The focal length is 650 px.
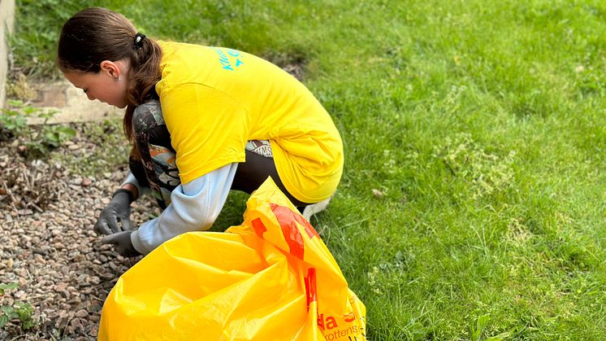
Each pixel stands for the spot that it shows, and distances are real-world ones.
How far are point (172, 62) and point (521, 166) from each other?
1813 mm

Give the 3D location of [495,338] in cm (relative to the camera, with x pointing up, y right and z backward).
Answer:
(-60, 68, -230)

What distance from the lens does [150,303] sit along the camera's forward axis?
1999mm

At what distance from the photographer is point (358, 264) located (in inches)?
104

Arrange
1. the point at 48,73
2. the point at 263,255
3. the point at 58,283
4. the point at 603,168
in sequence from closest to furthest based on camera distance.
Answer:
the point at 263,255 → the point at 58,283 → the point at 603,168 → the point at 48,73

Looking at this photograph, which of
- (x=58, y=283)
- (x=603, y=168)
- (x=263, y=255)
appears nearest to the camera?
(x=263, y=255)

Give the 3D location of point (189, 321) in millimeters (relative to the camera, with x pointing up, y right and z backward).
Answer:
(-443, -334, -1901)

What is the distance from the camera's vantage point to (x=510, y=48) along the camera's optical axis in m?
4.00

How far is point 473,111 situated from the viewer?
351 cm

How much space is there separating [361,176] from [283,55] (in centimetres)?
127

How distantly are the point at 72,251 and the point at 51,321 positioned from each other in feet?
1.35

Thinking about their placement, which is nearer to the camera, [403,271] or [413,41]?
[403,271]

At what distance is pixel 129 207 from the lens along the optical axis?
8.96 feet

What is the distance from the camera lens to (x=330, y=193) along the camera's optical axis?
2.66 meters

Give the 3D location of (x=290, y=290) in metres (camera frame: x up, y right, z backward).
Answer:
(-0.38, -0.04, -2.05)

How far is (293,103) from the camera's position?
246 cm

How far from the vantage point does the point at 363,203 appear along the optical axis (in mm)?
2988

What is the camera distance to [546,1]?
4.43 metres

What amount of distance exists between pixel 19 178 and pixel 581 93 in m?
3.01

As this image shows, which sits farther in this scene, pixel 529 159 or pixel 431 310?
pixel 529 159

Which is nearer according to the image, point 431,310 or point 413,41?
point 431,310

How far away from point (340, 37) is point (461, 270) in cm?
204

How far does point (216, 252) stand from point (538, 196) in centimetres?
160
